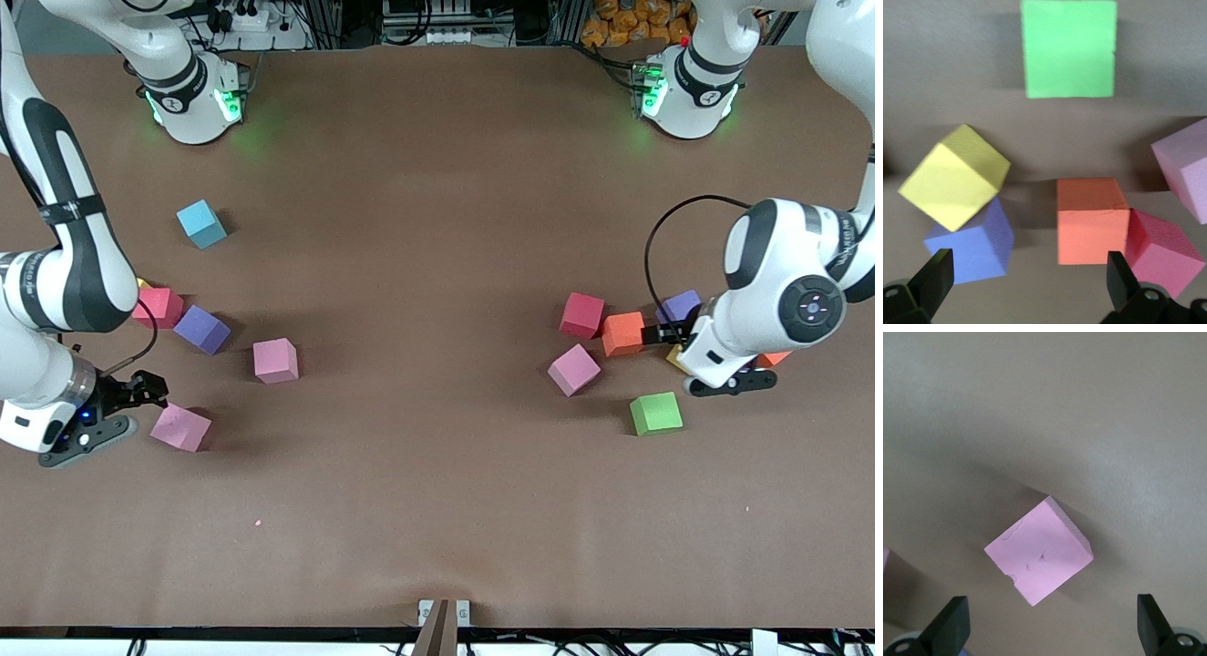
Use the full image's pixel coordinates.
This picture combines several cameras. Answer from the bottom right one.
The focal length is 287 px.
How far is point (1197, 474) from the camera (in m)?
0.269
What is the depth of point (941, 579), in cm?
28.6
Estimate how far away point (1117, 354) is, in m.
0.265
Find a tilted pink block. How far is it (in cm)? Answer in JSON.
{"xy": [1039, 550], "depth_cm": 21.5}
